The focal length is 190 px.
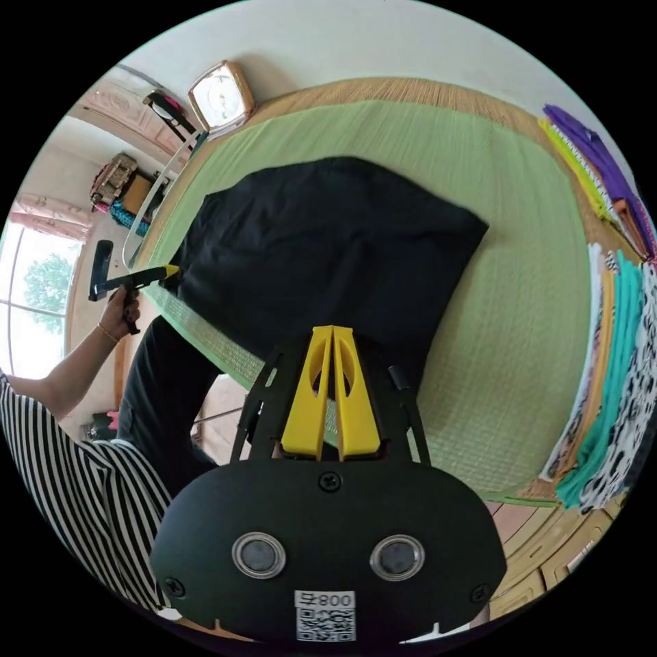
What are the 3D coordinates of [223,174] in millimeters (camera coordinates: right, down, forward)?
(-368, -556, 476)

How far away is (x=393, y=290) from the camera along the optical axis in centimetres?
24.1

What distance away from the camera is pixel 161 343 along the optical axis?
1.359 feet

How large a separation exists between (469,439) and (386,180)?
1.373 feet

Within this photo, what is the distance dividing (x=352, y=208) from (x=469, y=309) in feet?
0.783

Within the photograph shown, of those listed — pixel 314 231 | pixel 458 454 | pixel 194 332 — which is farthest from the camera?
pixel 194 332

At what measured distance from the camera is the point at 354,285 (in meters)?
0.264

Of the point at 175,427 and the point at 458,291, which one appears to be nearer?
the point at 458,291

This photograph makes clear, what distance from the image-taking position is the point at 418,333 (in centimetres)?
21.9

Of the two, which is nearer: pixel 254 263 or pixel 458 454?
pixel 458 454

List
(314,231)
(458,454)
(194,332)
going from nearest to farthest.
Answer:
(458,454), (314,231), (194,332)

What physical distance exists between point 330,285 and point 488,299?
0.230 metres

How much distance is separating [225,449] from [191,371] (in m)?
1.126

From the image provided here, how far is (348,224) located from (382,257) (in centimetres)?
8.4

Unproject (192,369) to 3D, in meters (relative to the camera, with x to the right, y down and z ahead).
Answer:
(-0.380, 0.105, 0.455)

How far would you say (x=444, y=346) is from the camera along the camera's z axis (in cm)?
21.9

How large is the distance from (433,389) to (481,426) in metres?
0.091

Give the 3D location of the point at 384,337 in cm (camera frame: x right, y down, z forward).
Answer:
(7.1, 0.6, 23.4)

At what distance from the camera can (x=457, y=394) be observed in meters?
0.204

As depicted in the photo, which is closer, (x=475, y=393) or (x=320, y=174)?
(x=475, y=393)

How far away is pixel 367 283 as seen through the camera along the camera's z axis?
0.844ft

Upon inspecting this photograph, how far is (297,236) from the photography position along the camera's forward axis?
1.018ft

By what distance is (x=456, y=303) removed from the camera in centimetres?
21.9
